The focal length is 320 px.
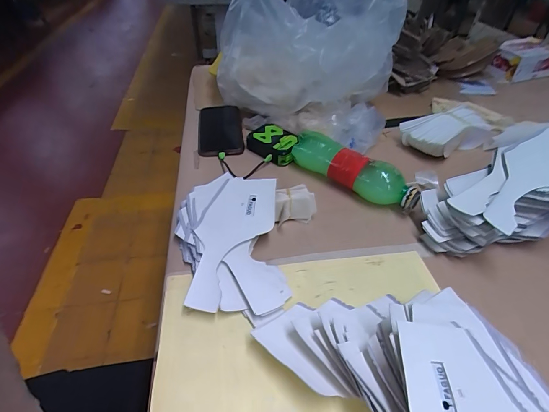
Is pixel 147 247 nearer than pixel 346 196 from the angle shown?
No

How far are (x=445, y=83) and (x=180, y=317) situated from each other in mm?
795

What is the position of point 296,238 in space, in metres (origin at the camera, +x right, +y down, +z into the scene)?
(0.030, 0.044, 0.434)

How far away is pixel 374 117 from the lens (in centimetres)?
57.2

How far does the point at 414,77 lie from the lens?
0.713 metres

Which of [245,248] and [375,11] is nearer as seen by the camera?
[245,248]

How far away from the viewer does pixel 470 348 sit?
0.262m

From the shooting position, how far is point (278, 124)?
59.4 centimetres

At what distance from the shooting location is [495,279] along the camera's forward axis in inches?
14.95

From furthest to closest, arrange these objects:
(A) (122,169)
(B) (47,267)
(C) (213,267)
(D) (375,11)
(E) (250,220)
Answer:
(A) (122,169)
(B) (47,267)
(D) (375,11)
(E) (250,220)
(C) (213,267)

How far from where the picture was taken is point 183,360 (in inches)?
12.25

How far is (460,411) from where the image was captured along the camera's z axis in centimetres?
23.2

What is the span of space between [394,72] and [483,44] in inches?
7.74

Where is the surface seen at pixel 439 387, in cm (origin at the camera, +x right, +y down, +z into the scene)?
(12.4, 13.5, 24.0)

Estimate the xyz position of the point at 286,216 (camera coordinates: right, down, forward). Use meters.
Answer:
(0.017, 0.015, 0.437)

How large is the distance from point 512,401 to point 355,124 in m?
0.415

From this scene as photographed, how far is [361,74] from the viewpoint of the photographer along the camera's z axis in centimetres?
52.0

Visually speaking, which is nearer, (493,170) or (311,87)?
(493,170)

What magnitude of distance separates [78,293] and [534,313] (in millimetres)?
1299

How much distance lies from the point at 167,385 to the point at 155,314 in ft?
2.898

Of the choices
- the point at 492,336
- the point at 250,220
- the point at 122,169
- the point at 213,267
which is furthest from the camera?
the point at 122,169

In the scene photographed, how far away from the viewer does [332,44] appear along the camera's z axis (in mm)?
458

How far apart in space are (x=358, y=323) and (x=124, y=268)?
3.674 feet
